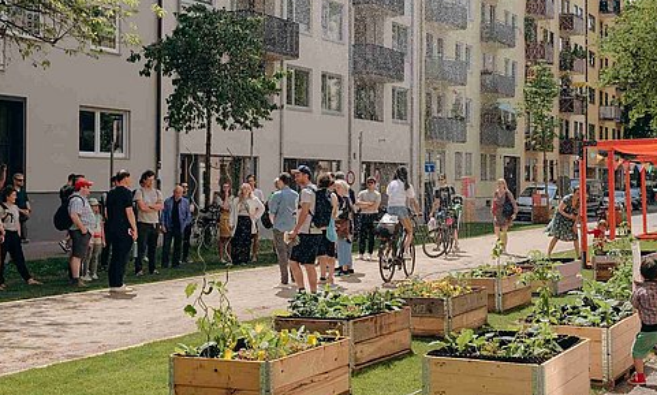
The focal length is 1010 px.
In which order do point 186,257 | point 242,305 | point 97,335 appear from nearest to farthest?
point 97,335, point 242,305, point 186,257

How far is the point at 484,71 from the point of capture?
191ft

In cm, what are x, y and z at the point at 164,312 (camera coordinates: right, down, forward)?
(-221, 155, 1376)

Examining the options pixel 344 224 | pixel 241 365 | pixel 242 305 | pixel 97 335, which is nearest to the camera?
pixel 241 365

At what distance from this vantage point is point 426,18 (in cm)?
4999

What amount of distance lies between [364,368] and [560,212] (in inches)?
517

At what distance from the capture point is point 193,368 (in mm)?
7404

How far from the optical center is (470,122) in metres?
56.3

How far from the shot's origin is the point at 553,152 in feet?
238

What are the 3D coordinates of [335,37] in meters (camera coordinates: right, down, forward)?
(0.28, -6.50, 41.19)

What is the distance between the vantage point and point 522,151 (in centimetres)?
6513

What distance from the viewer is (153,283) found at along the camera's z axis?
1733 centimetres

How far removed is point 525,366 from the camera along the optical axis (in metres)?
6.89

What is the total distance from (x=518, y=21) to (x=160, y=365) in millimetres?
58638

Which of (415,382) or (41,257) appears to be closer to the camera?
(415,382)

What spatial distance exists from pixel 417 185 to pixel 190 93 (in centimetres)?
2459

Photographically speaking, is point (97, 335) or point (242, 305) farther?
point (242, 305)

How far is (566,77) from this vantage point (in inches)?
2948

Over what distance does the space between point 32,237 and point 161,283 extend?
1002 centimetres

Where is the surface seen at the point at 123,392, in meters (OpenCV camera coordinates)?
(-1.68, 1.61, 8.39)

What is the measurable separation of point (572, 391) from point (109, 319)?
7305mm

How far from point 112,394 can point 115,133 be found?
71.6 feet

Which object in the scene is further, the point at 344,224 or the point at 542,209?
the point at 542,209
